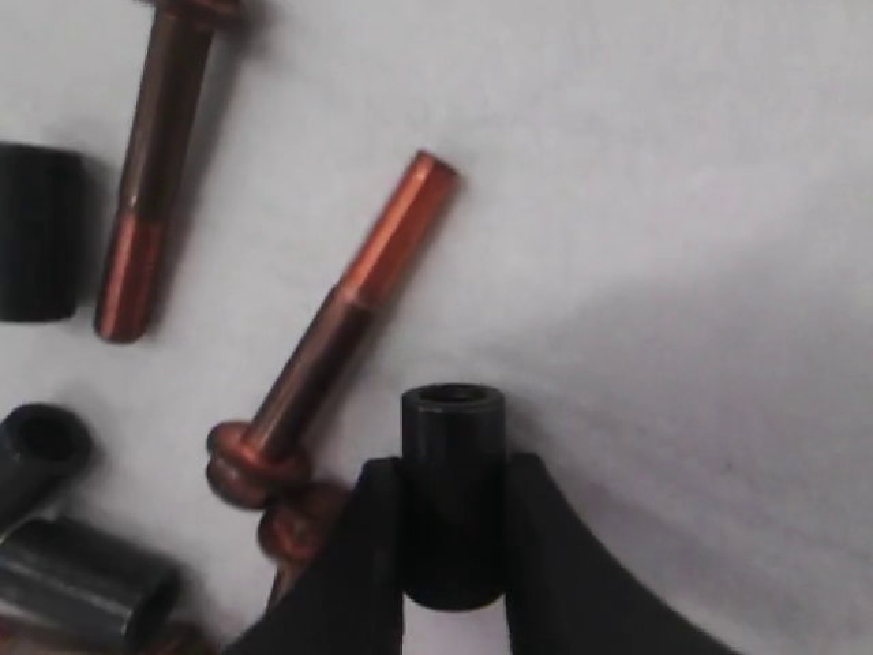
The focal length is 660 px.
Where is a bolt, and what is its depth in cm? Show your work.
Pixel: (358, 292)
Endpoints: (226, 500), (447, 202)
Apparent span = sqrt((447 - 226)**2 + (500 - 202)**2) = 371 px
Real span ~ 6.8 cm
Depth = focal length * real span / apparent span = 660 * 6.8 / 371 = 12.1 cm
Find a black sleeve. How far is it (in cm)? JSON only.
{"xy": [450, 422], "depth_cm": 10.3}
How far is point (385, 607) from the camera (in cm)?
7.9
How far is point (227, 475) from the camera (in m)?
0.12
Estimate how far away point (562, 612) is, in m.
0.07
